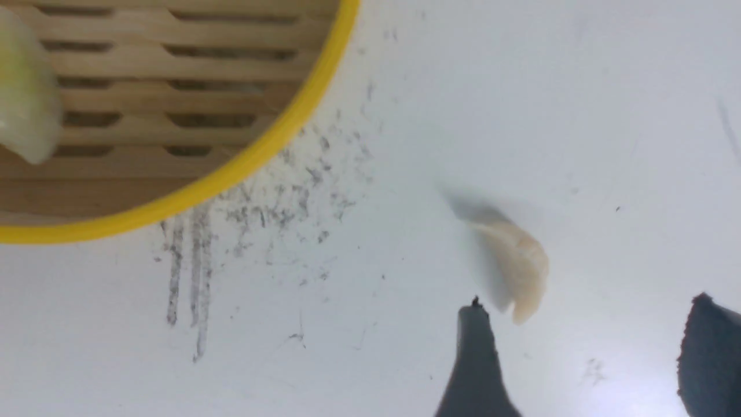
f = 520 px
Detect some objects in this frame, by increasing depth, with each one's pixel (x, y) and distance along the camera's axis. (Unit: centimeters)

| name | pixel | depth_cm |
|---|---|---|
| pale green vegetable | [31, 110] | 20.0 |
| yellow-rimmed bamboo basket | [169, 105] | 21.1 |

